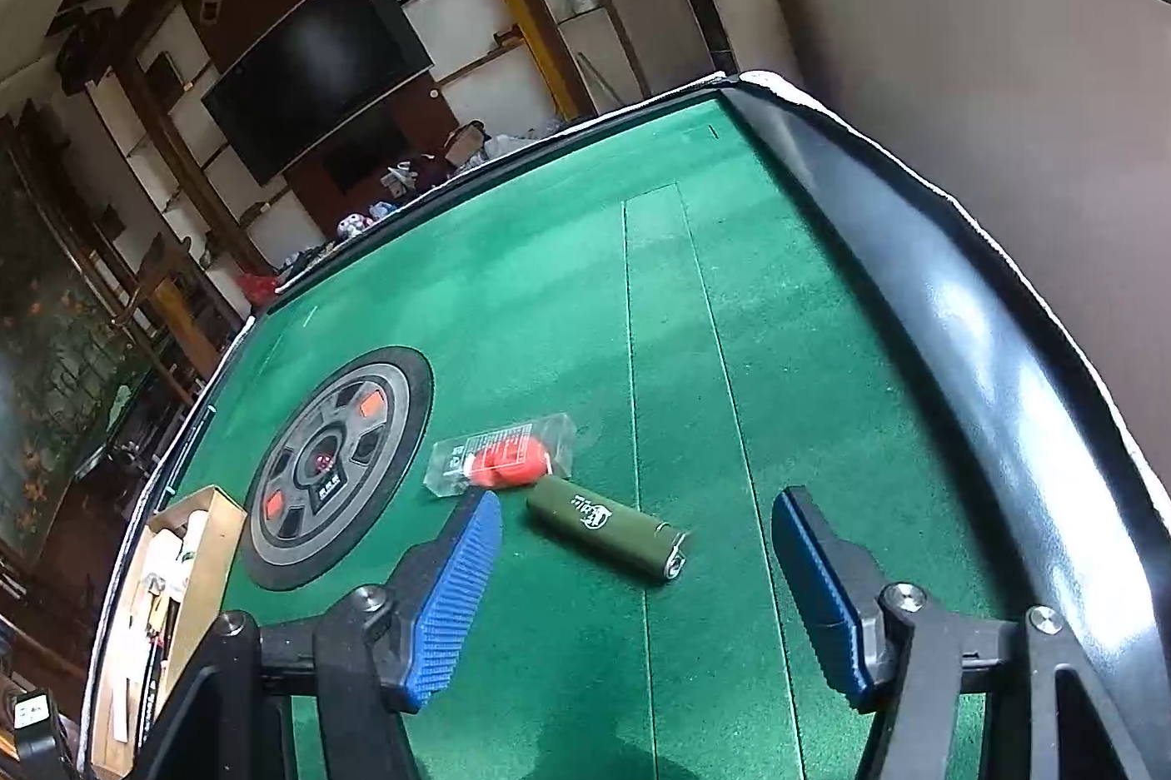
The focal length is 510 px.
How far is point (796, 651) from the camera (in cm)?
14.5
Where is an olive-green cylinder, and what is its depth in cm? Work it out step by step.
Pixel: (628, 535)
Edges: (596, 550), (618, 502)
Size in pixels = √((618 − 596)² + (550 − 502)²) = 53 px
Real size ≈ 2.1 cm
Distance = focal length × real size ÷ size in pixels = 510 × 2.1 ÷ 53 = 20.2 cm
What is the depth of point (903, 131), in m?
1.267
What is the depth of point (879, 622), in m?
0.068
